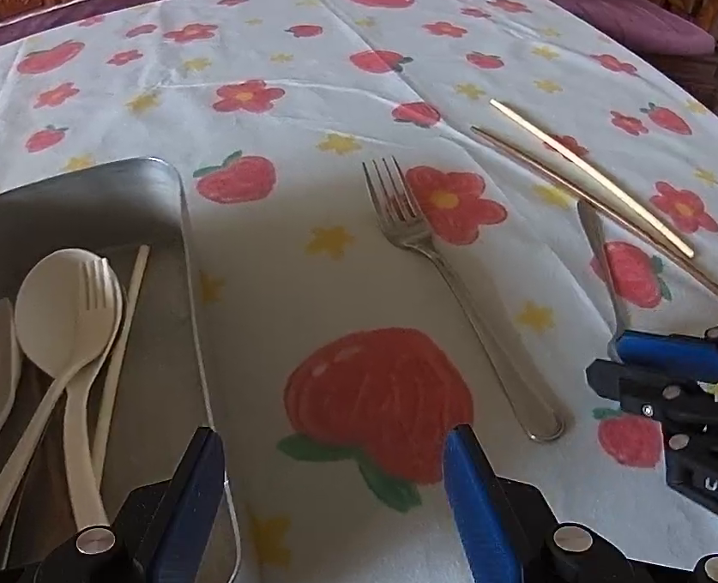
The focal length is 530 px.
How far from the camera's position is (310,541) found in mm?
177

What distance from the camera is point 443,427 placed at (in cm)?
21.0

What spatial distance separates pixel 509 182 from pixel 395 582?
245mm

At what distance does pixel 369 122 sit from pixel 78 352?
247 mm

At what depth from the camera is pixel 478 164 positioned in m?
0.331

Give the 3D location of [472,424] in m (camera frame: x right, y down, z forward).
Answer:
(0.047, 0.055, 0.212)

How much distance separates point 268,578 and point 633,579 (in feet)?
0.455

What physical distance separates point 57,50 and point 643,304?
1.962 ft

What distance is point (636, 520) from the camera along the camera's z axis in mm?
182

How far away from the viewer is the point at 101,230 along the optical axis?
0.255 metres

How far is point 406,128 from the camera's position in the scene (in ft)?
1.171

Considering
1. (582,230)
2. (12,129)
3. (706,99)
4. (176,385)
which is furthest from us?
(706,99)

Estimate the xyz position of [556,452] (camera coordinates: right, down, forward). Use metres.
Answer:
(0.083, 0.067, 0.203)

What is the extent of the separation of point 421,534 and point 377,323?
10.0 centimetres

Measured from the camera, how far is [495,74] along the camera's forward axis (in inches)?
16.88

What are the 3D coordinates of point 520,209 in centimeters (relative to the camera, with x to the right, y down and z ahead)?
(9.7, -4.9, 30.4)

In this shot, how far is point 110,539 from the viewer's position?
73mm

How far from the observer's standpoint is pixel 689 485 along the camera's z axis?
135 millimetres

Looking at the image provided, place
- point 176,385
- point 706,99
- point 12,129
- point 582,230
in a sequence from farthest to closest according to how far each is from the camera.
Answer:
point 706,99
point 12,129
point 582,230
point 176,385

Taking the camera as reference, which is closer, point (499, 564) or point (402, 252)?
point (499, 564)

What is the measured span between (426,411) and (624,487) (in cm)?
9.3

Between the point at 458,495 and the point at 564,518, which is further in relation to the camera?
the point at 564,518

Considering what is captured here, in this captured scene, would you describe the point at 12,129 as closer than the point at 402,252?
No
